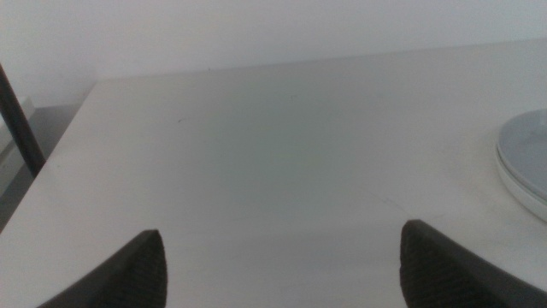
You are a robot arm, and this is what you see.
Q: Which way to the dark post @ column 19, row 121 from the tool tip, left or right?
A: left
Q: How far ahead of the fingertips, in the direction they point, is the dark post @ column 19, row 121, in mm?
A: 296 millimetres
